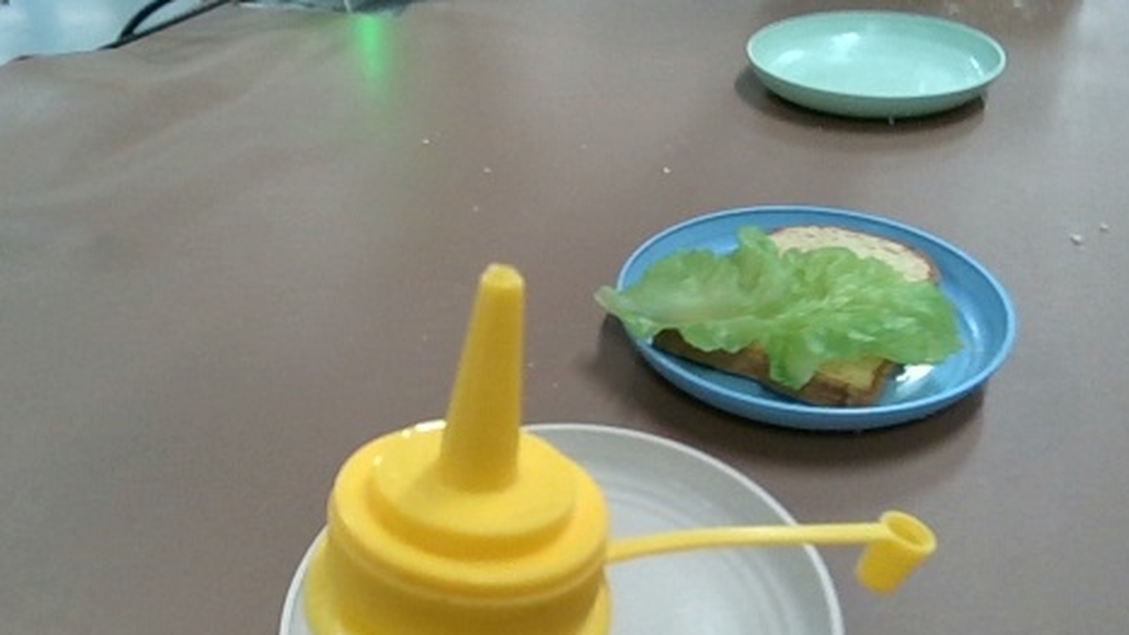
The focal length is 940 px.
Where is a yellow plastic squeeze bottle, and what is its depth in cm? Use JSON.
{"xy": [459, 607], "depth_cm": 12.1}
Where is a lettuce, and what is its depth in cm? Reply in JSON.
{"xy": [829, 304], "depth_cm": 47.0}
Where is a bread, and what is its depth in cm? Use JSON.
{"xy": [851, 381], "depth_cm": 43.9}
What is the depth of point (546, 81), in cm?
82.5
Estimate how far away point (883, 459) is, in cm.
43.0
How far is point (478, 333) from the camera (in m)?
0.121
